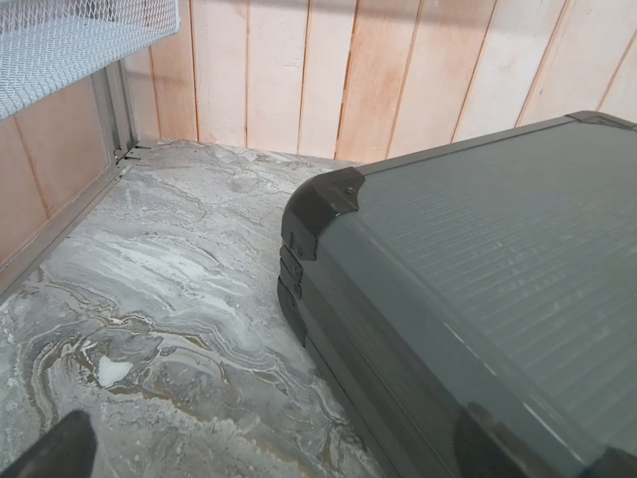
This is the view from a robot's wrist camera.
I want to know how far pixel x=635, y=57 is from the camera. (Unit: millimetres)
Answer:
398 mm
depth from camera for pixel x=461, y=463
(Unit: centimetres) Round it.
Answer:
10 cm
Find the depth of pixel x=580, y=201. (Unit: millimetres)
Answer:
224 mm
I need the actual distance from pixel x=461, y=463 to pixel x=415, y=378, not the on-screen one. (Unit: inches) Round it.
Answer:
2 in
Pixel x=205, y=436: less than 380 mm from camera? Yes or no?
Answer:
yes
